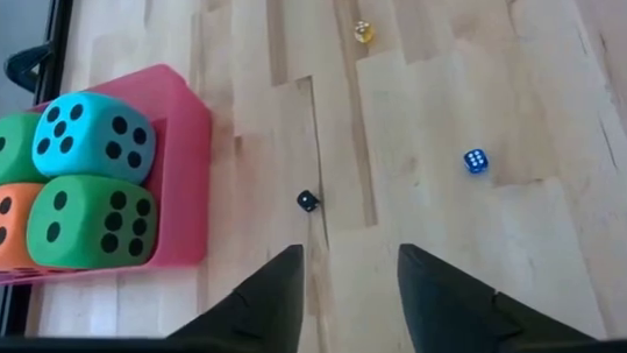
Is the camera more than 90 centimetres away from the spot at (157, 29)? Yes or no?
no
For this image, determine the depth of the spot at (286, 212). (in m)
0.333 metres
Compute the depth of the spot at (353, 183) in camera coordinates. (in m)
0.317 metres
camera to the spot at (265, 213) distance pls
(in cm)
34.0 centimetres
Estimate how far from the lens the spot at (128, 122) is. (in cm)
37.7 centimetres
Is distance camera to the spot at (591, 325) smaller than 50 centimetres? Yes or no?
yes
